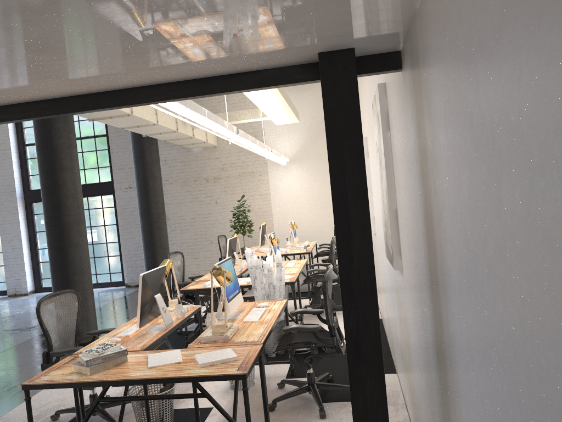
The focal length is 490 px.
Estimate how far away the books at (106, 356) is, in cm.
308.8
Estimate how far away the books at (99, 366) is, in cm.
309.2
